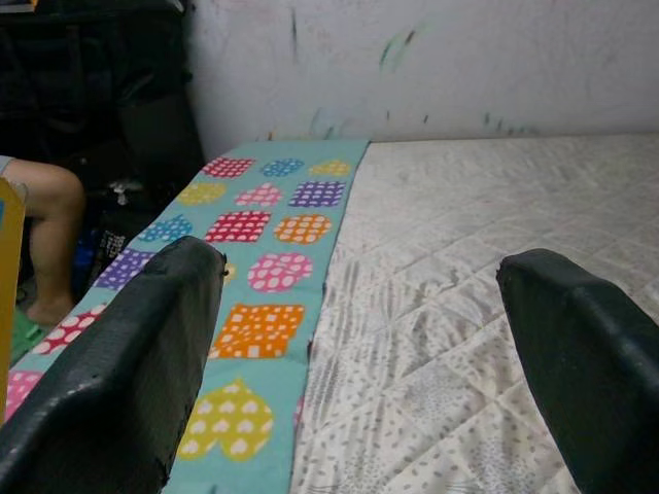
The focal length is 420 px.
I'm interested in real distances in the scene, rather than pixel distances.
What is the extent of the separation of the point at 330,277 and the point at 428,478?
1.260 ft

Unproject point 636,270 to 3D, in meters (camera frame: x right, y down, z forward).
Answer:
(0.508, 0.046, 0.691)

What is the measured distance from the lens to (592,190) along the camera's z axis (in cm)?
93.8

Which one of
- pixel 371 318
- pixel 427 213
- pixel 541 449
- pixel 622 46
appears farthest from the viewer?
pixel 622 46

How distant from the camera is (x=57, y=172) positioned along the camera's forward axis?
1.02m

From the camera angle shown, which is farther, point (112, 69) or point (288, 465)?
point (112, 69)

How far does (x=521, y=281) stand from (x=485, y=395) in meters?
0.49

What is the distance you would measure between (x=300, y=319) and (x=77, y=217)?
75.4 centimetres

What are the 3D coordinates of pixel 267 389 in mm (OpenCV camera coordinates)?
(-82, 196, 560)

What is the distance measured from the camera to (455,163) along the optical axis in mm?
1144

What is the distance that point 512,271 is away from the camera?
98 mm

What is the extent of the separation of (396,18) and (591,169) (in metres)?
0.66

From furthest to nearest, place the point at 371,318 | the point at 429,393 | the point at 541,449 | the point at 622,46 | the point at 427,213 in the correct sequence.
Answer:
the point at 622,46 → the point at 427,213 → the point at 371,318 → the point at 429,393 → the point at 541,449

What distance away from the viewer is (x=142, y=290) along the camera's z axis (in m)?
0.07

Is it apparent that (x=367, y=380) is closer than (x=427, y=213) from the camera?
Yes

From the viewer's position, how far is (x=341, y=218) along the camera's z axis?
93.9 cm

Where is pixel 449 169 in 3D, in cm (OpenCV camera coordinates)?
(32.0, -19.4, 111.4)

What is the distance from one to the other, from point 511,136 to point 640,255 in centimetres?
66.7

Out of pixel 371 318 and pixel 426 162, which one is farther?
pixel 426 162

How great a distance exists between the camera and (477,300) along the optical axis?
669 millimetres

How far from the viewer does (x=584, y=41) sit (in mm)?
1138

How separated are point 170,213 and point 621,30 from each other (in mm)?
1263

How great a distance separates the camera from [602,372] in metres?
0.07
